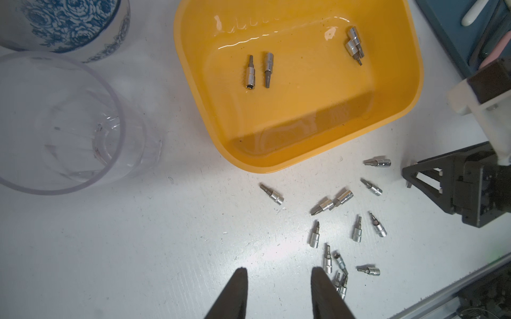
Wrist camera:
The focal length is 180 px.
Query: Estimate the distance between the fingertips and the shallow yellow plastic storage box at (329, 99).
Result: around 22.9 cm
